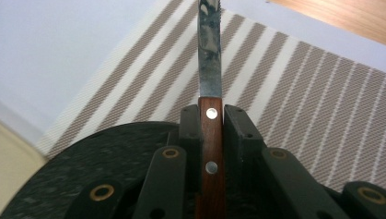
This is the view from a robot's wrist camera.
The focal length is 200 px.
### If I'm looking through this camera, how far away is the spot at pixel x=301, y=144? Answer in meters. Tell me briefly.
0.158 m, roughly.

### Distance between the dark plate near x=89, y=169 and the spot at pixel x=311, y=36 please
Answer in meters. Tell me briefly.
Approximately 0.223 m.

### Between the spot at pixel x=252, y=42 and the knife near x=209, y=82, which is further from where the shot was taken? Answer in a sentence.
The spot at pixel x=252, y=42 is farther.

